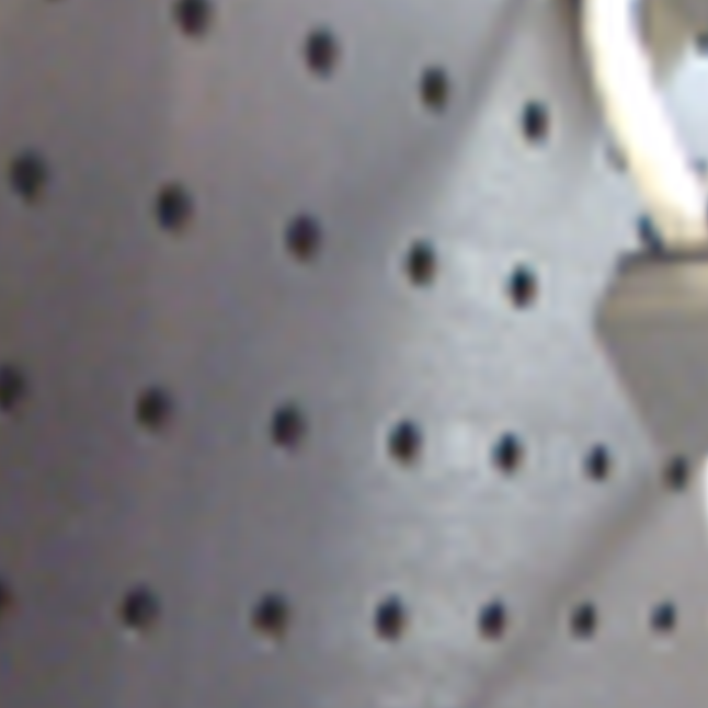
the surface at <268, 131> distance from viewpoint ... 7.8 in
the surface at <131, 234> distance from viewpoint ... 7.3 in
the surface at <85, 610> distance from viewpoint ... 7.2 in
